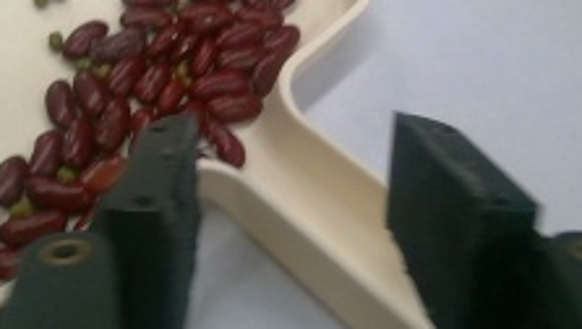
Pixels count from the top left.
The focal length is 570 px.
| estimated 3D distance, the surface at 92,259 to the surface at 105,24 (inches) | 4 |
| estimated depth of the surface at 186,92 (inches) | 6 |
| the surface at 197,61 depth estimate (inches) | 6 |
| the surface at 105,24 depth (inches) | 6 |
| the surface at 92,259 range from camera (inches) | 3 |
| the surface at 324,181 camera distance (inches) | 6 |
